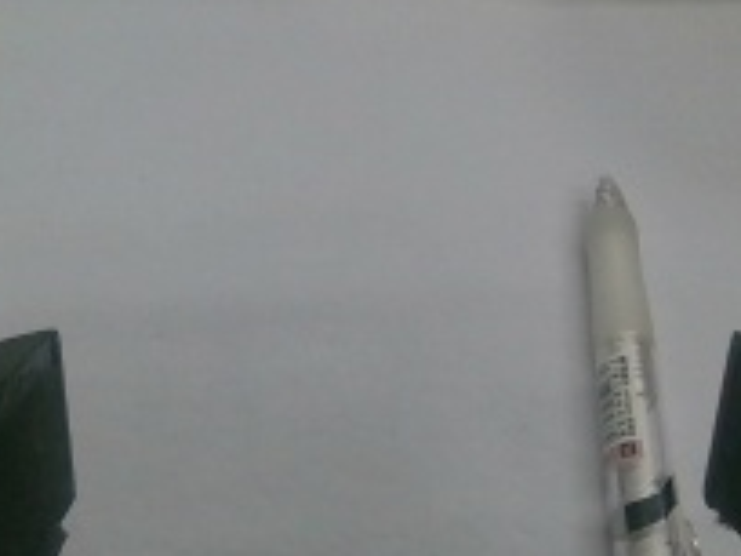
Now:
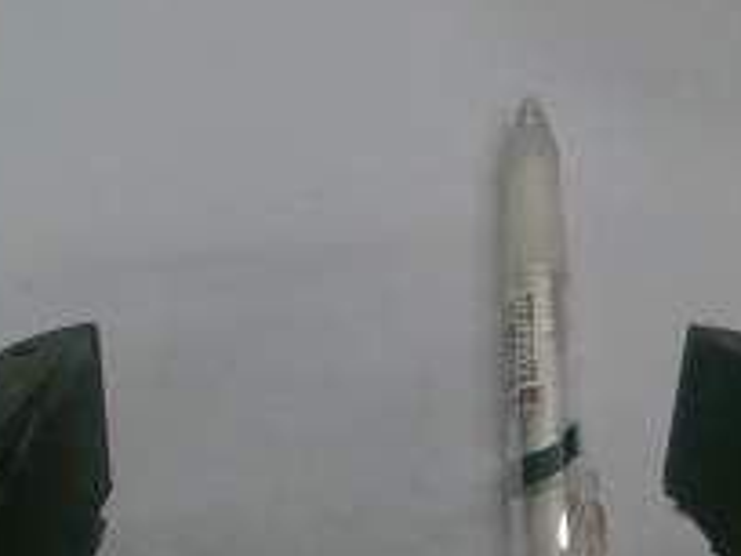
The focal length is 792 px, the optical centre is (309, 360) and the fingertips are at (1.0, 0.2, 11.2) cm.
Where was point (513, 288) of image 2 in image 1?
[606, 351]
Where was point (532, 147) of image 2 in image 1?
[613, 223]
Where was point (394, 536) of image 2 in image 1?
out of view
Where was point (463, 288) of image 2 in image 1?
[551, 347]
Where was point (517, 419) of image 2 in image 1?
[616, 470]
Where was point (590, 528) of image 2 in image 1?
out of view
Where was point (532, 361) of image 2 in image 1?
[629, 419]
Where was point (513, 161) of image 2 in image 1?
[596, 236]
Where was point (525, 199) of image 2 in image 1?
[610, 271]
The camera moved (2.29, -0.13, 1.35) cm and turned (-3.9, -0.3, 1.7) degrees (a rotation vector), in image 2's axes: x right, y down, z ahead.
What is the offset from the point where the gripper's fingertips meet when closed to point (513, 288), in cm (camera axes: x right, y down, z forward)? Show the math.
Match in image 1: (606, 351)
Lens distortion: small
Corrected for the turn = (606, 351) rotated by (3.9, 0.3, -1.7) degrees = (611, 288)
Disparity in x = 611 - 513 = 98 px
Pixels from centre = 611 - 309 = 302 px
Depth = (focal length * move right - pixels from centre * move ahead) / disparity = (792 * 2.29 - 302 * 1.35) / 98 = (1813.68 - 407.7) / 98 = 1405.98 / 98 = 14.3 cm
Right of the camera = (x - centre x) * depth / focal length = (513 - 309) * 14.3 / 792 = 3.7 cm
Down from the camera = (y - centre y) * depth / focal length = (288 - 360) * 14.3 / 792 = -1.3 cm
Offset = (right, down, depth) - fingertips = (3.7, -1.3, 14.3) - (1.0, 0.2, 11.2) = (2.7, -1.5, 3.1) cm
Between the fingers? no
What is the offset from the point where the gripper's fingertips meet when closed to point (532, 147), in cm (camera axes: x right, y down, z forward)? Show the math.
Match in image 1: (613, 223)
Lens distortion: small
Corrected for the turn = (613, 223) rotated by (3.9, 0.3, -1.7) degrees = (617, 157)
Disparity in x = 617 - 532 = 85 px
Pixels from centre = 617 - 309 = 308 px
Depth = (focal length * move right - pixels from centre * move ahead) / disparity = (792 * 2.29 - 308 * 1.35) / 85 = (1813.68 - 415.8) / 85 = 1397.88 / 85 = 16.4 cm
Right of the camera = (x - centre x) * depth / focal length = (532 - 309) * 16.4 / 792 = 4.6 cm
Down from the camera = (y - centre y) * depth / focal length = (147 - 360) * 16.4 / 792 = -4.4 cm
Offset = (right, down, depth) - fingertips = (4.6, -4.4, 16.4) - (1.0, 0.2, 11.2) = (3.6, -4.6, 5.2) cm
Between the fingers? no
